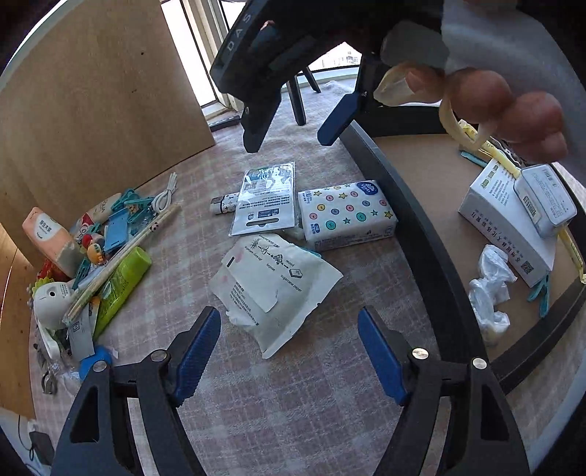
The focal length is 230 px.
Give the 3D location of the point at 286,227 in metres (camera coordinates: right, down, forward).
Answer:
(-0.003, -0.016, 0.183)

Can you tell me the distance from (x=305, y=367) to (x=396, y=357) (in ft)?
0.298

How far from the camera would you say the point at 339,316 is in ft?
0.521

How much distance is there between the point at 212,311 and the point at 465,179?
296mm

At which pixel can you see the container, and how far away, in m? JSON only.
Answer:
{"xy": [414, 205], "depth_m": 0.142}

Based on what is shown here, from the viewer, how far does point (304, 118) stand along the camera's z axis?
0.309 m

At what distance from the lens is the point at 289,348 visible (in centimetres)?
15.2

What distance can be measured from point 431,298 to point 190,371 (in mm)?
154

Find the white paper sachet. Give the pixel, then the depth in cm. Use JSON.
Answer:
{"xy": [278, 286], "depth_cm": 14.8}

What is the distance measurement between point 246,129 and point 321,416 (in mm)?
202

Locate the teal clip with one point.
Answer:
[544,302]

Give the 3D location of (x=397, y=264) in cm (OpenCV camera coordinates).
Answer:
(9.0, 1.4, 17.2)

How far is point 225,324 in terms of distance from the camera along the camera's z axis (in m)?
0.170

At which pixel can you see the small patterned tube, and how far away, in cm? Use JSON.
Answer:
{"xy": [223, 203], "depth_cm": 22.9}

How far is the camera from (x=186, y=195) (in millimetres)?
269

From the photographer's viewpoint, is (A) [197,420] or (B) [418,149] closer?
(A) [197,420]

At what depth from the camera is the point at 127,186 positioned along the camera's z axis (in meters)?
0.303

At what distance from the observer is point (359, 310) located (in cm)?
15.8

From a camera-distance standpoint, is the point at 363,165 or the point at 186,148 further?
the point at 186,148

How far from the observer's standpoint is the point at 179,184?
286 millimetres

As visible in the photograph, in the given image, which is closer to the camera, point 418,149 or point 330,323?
point 330,323
